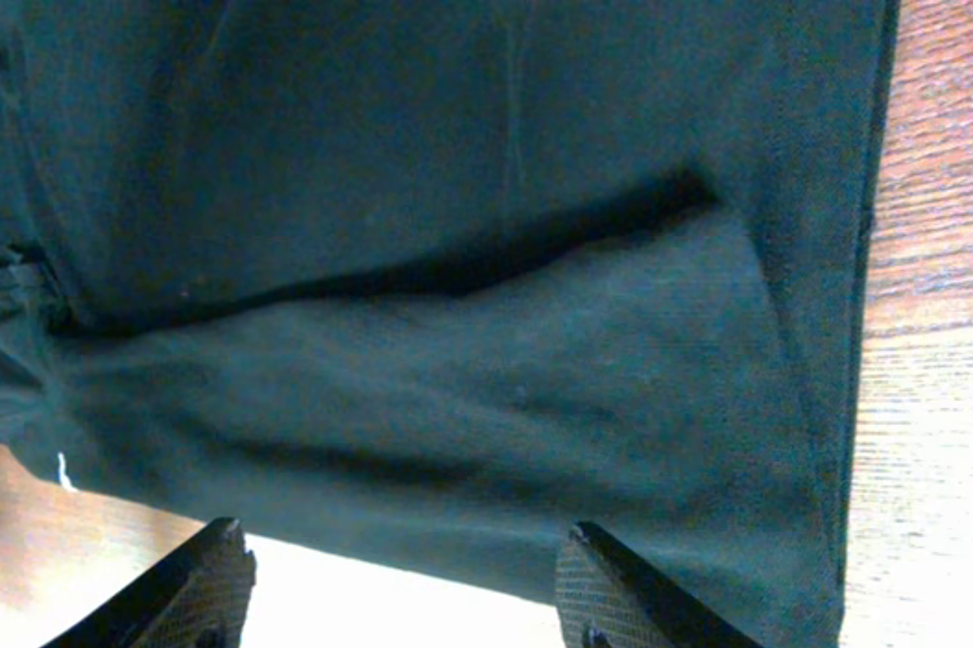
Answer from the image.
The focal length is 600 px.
<question>distance from camera to the garment at (x=397, y=264)?
A) 136 millimeters
B) 240 millimeters
C) 77 millimeters</question>
<answer>B)</answer>
<question>Lateral shift needed to align the end effector with the garment at (x=397, y=264)?</question>
<answer>3 millimeters to the left.</answer>
